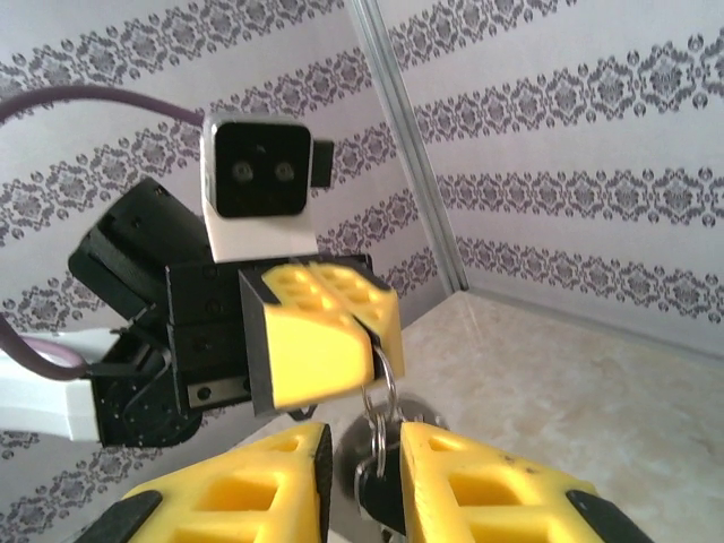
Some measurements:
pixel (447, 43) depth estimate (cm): 67.8
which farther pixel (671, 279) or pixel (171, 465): pixel (171, 465)
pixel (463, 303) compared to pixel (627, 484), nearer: pixel (627, 484)
